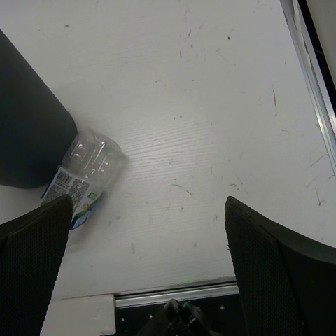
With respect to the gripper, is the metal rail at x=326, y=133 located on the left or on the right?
Right.
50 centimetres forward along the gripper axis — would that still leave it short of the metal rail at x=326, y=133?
No.
